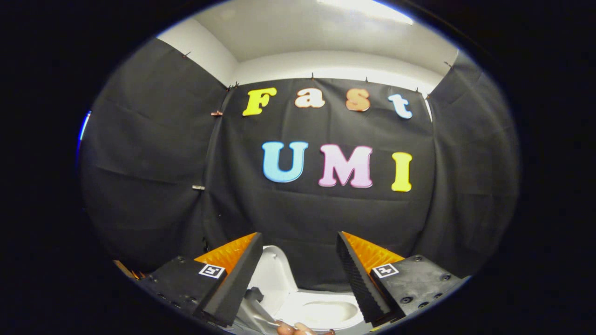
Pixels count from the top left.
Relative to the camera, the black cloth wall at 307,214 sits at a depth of eighty-six centimetres.
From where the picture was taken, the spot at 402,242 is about seventy-six centimetres away.
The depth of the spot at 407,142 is ninety-two centimetres.
